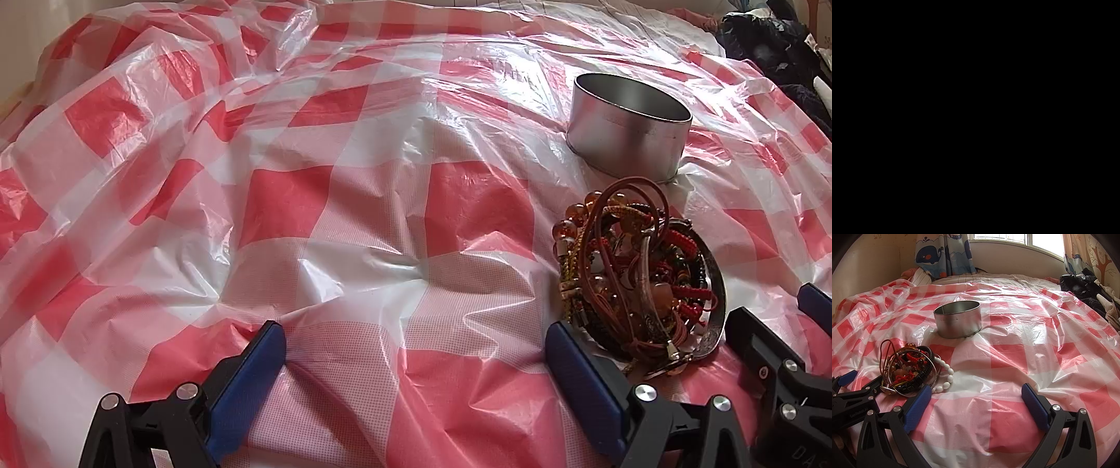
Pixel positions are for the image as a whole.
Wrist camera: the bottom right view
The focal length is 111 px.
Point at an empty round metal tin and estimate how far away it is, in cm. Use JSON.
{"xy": [958, 318], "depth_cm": 18.2}
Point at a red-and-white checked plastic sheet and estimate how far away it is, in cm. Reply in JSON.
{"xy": [1021, 351], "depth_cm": 16.3}
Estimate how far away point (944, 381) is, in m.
0.139
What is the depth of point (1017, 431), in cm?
6.9
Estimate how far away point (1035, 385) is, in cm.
11.7
